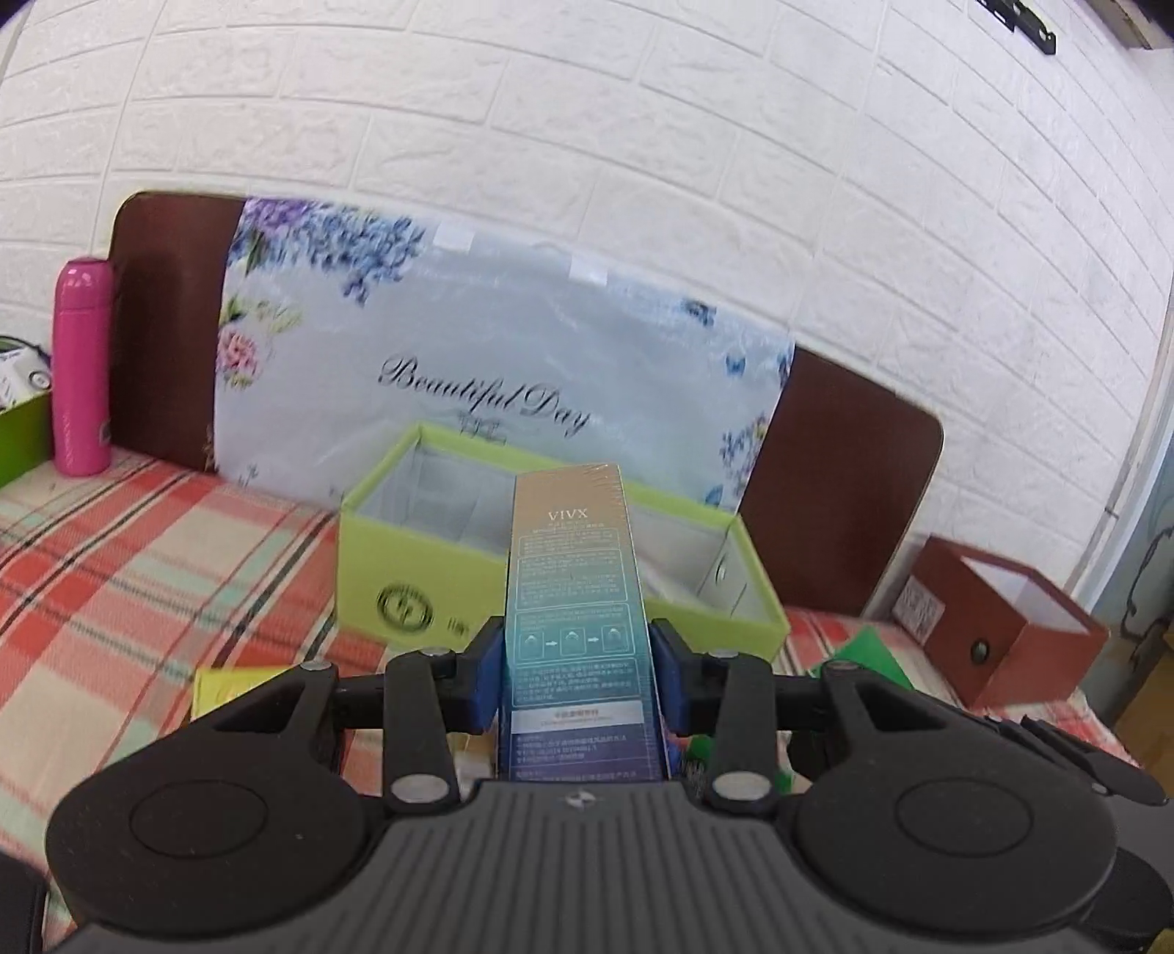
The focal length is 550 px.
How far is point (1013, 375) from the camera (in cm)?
47.5
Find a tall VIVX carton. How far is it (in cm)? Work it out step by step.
Pixel: (574, 588)
Opposite edges: (505, 622), (646, 622)
Span in the image = 646 − 505 = 141 px
True span ≈ 3.6 cm
Depth = focal length × true span / span in the image = 550 × 3.6 / 141 = 14.0 cm
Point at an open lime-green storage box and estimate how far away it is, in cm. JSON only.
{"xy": [412, 573], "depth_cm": 29.9}
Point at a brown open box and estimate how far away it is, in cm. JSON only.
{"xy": [1013, 632], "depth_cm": 38.5}
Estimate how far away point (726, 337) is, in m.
0.422
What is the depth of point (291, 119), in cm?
33.3
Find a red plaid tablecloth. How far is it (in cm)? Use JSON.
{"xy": [133, 558], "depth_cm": 29.2}
